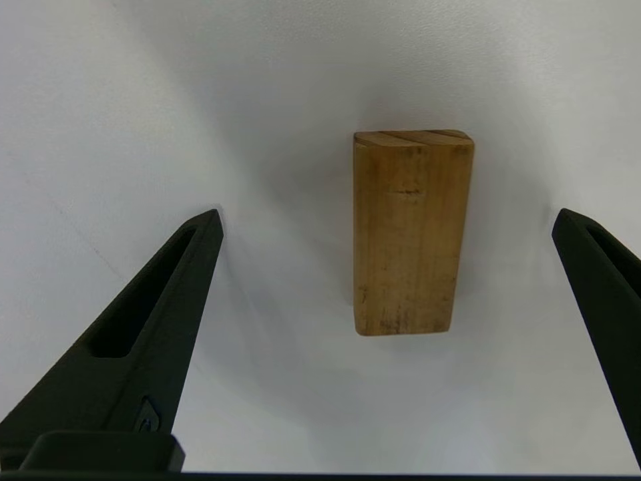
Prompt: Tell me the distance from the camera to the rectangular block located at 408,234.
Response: About 130 mm

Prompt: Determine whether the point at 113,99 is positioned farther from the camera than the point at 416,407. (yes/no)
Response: No

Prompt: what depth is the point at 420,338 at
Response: About 184 mm

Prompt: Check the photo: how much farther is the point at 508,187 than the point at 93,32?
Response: About 24 mm

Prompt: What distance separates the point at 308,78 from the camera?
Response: About 139 mm

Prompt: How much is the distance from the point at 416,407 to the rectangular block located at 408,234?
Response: About 110 mm

